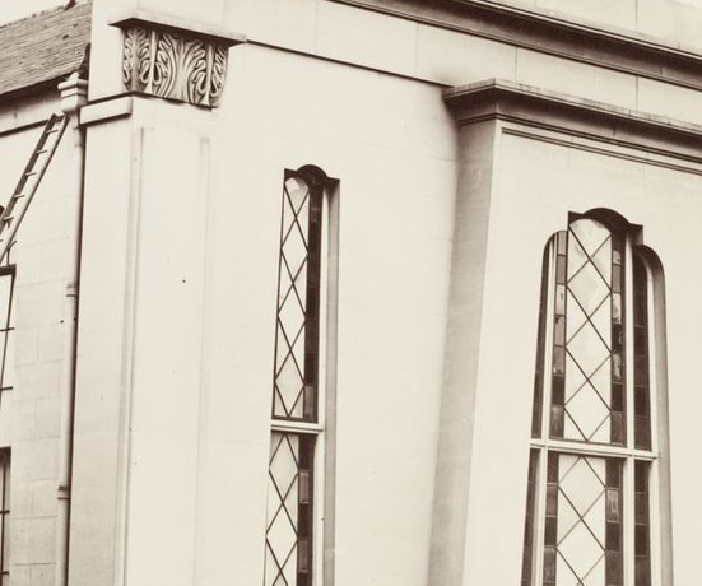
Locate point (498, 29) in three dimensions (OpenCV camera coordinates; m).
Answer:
(1.55, -2.76, 23.24)

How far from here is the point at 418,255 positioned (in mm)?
22383

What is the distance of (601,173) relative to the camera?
23290mm

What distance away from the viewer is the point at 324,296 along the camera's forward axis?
858 inches

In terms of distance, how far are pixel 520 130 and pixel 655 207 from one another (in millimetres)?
2078

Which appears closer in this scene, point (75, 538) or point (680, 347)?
point (75, 538)

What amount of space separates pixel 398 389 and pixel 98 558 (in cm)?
371

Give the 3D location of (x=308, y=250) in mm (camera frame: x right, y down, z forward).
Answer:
(-412, -420, 21875)

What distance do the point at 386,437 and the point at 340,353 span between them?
98 centimetres

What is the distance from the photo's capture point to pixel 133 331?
20026 mm

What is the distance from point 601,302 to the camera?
23664mm

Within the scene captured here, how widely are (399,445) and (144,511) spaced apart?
3.15 m

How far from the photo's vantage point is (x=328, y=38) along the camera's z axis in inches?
858

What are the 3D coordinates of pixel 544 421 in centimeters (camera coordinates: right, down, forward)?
(199, 132, 2269)

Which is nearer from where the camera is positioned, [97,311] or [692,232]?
[97,311]

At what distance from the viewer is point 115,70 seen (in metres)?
20.5

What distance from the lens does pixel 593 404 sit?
77.1 ft

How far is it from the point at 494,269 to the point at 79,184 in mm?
4257

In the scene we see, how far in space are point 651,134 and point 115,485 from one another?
7.36 meters

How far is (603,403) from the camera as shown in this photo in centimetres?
2358
